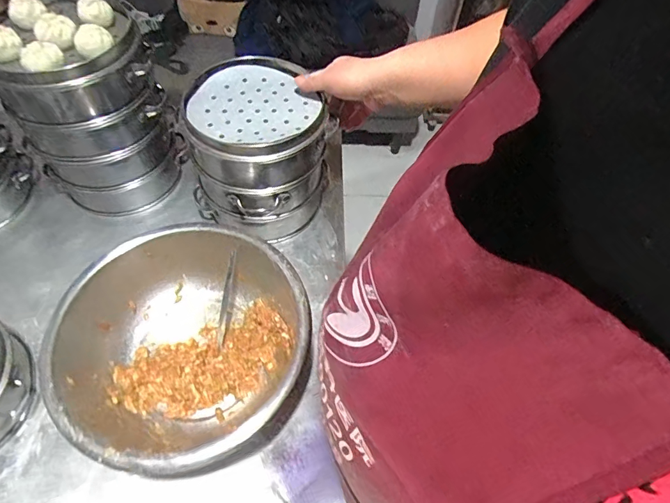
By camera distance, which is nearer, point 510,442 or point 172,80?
point 510,442

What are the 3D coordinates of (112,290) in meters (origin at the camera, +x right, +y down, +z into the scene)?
(-0.284, 0.050, 0.549)

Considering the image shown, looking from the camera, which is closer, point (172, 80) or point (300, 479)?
point (300, 479)

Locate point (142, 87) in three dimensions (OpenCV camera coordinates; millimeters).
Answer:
(-270, -230, 604)

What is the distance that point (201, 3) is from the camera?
75.12 inches

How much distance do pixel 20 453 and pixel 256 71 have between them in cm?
57.2

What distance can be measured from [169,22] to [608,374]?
218.9 centimetres

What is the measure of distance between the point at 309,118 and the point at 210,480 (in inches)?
18.28

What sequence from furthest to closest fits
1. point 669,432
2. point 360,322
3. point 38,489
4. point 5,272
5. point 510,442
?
1. point 5,272
2. point 38,489
3. point 360,322
4. point 510,442
5. point 669,432

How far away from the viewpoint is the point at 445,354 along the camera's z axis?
8.22 inches

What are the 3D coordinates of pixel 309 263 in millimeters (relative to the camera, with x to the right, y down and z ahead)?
(-39, 18, 666)

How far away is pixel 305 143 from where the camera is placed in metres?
0.548

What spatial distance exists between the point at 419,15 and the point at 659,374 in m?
1.977

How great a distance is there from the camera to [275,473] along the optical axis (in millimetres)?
508

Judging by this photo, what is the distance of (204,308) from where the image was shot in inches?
25.16

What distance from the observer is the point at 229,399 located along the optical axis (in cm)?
54.9

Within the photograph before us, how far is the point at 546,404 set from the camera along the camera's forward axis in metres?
0.168

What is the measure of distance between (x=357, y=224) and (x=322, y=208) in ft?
3.667

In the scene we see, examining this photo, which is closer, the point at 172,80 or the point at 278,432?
the point at 278,432

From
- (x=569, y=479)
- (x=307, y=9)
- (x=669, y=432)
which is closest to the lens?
(x=669, y=432)

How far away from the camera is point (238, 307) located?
2.035ft

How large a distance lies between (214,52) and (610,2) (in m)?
2.265

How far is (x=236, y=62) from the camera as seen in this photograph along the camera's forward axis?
61.4 cm
